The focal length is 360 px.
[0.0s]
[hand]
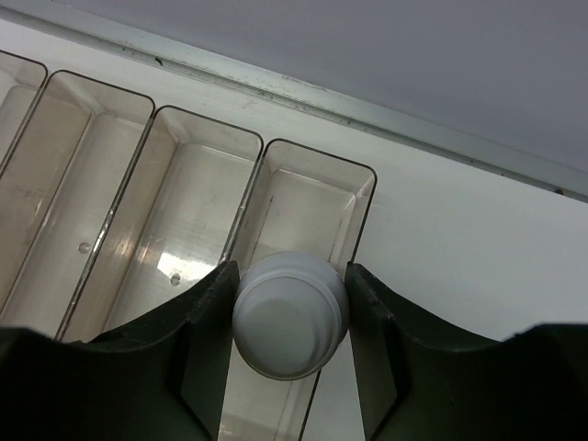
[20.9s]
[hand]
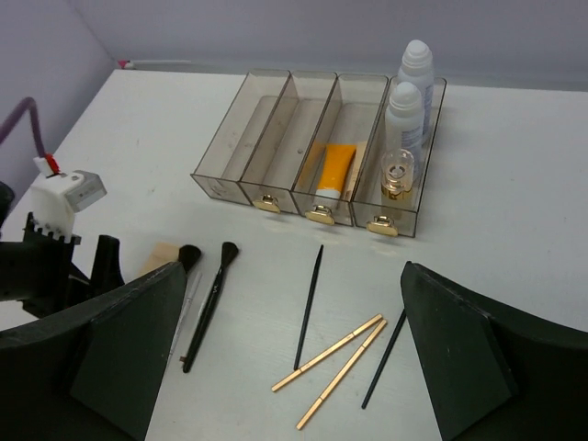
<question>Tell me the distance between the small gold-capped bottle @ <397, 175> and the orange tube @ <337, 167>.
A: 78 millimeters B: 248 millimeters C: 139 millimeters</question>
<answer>C: 139 millimeters</answer>
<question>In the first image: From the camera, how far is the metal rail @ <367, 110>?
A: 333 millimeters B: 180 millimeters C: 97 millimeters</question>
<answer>A: 333 millimeters</answer>
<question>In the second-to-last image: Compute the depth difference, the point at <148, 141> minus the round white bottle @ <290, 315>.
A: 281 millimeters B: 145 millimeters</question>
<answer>B: 145 millimeters</answer>
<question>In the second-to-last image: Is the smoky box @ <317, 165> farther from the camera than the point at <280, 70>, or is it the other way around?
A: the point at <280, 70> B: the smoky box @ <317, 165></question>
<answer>A: the point at <280, 70></answer>
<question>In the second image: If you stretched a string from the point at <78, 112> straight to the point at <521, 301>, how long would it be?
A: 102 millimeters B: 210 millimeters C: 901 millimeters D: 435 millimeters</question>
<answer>C: 901 millimeters</answer>
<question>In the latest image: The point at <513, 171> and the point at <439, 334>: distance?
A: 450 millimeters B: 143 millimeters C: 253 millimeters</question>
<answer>A: 450 millimeters</answer>
